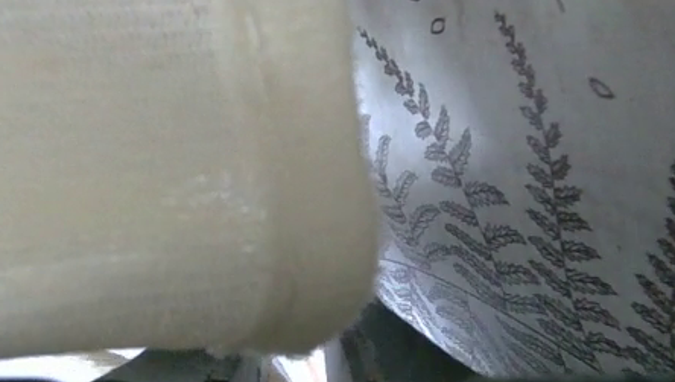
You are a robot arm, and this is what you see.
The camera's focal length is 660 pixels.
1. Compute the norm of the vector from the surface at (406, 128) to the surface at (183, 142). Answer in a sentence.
A string stretched from the surface at (406, 128) to the surface at (183, 142) would measure 55 mm.
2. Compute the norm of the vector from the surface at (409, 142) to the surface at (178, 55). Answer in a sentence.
A string stretched from the surface at (409, 142) to the surface at (178, 55) would measure 56 mm.
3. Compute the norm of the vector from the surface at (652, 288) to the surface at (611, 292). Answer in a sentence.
A string stretched from the surface at (652, 288) to the surface at (611, 292) would measure 7 mm.
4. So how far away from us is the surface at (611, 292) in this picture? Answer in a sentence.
The estimated depth of the surface at (611, 292) from the camera is 80 mm.
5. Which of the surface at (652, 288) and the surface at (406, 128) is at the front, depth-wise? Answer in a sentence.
In the depth comparison of the surface at (652, 288) and the surface at (406, 128), the closer one is the surface at (652, 288).
